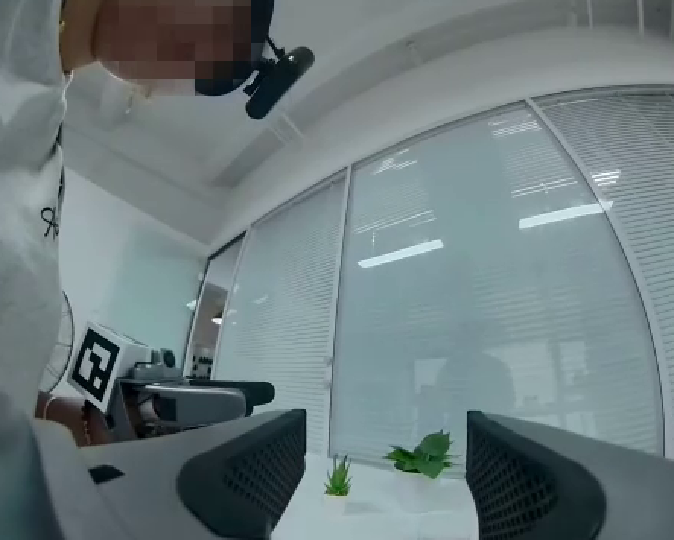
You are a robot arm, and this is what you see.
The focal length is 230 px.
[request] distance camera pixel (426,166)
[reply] 1.00 m
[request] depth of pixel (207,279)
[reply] 2.35 m
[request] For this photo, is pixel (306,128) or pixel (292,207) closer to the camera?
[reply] pixel (292,207)
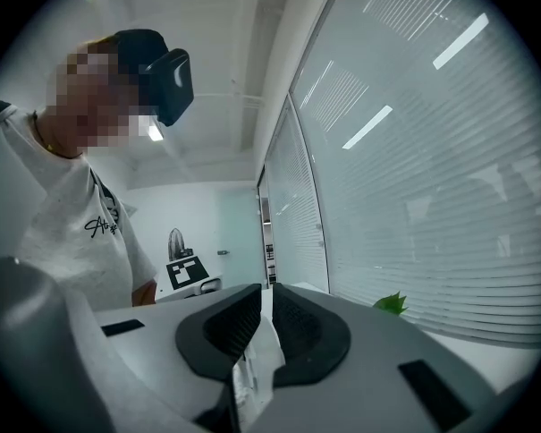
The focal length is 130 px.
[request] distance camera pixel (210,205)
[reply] 2.47 m
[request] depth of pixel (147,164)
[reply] 2.28 m
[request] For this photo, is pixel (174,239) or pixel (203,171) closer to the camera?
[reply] pixel (174,239)
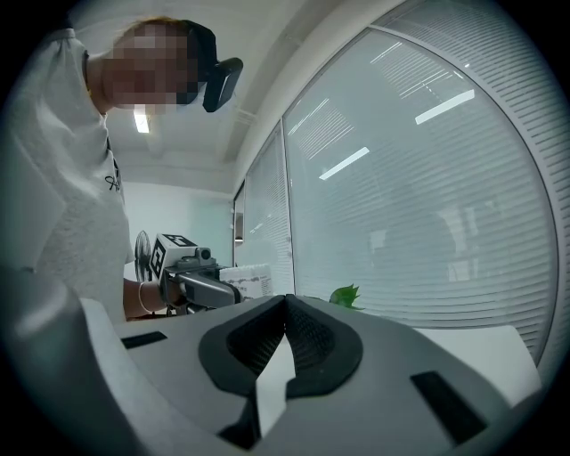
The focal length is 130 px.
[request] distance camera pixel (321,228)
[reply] 0.63 m
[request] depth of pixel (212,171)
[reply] 2.50 m
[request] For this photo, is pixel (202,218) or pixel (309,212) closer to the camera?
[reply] pixel (309,212)
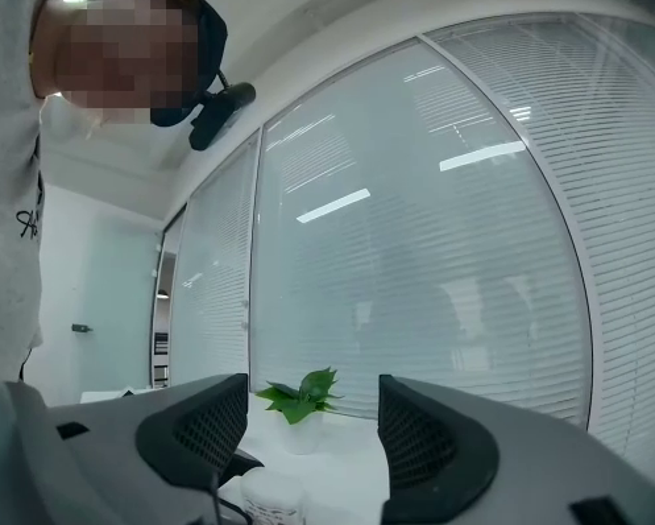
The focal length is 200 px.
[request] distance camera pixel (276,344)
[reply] 0.67 m
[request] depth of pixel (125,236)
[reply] 1.63 m
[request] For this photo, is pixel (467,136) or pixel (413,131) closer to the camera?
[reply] pixel (467,136)
